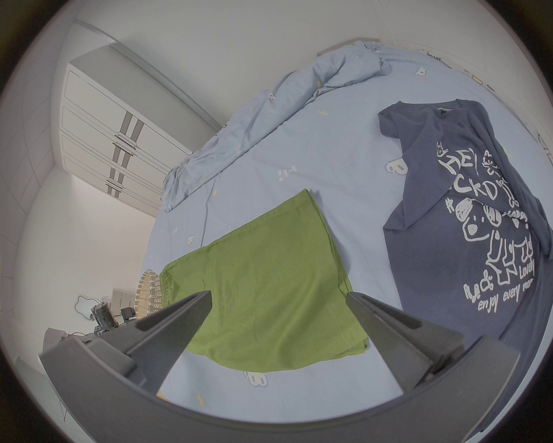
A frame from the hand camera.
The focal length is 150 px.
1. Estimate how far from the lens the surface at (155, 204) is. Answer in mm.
1678
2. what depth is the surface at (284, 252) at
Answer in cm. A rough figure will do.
24
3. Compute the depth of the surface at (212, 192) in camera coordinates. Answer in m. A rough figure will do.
0.53
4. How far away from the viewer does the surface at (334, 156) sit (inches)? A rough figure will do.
11
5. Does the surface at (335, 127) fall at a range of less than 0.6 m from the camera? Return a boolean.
True
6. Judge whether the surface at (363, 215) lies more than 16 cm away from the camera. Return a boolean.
True
